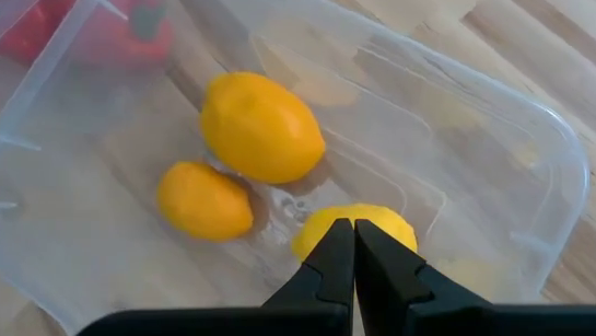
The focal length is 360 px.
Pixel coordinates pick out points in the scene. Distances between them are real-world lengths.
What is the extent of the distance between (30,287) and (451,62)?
43.5 centimetres

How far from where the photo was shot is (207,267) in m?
0.31

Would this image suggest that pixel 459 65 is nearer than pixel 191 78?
Yes

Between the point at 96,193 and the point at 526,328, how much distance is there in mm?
380

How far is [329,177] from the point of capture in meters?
0.30

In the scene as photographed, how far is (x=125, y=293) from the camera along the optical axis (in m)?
0.32

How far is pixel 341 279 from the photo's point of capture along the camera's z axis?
67 mm

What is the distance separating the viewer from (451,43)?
0.30 meters

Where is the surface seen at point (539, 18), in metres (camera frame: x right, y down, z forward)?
(0.207, -0.129, 0.288)

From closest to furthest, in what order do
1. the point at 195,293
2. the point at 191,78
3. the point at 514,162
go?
1. the point at 514,162
2. the point at 195,293
3. the point at 191,78

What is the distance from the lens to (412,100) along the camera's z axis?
0.30 metres

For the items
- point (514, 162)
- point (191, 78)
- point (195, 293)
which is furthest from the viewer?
point (191, 78)

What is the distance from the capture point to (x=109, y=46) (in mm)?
373

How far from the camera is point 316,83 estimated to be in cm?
32.0

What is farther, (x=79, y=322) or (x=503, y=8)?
(x=79, y=322)

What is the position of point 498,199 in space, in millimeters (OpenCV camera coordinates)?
(161, 25, 272)

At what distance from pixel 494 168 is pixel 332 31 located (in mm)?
186

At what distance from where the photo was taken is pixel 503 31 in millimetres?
292

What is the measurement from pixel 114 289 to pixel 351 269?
322 mm

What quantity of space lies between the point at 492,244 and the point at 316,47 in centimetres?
22.7

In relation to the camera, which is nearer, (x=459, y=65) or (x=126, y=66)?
(x=459, y=65)

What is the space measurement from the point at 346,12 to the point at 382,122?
0.11 meters

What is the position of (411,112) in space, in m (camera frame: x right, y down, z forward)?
(0.098, -0.048, 0.298)
